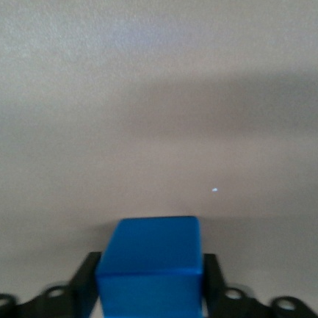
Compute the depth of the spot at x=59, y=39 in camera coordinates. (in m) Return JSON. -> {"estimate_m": 0.146}
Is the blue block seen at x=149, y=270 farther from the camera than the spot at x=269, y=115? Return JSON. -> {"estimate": false}
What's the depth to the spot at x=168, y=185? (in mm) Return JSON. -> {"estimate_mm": 165}
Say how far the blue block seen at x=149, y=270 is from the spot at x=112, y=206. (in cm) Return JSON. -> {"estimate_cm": 5.6}
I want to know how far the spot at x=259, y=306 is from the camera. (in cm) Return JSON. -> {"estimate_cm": 11.0}
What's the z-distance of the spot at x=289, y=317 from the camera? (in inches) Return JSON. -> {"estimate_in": 3.8}
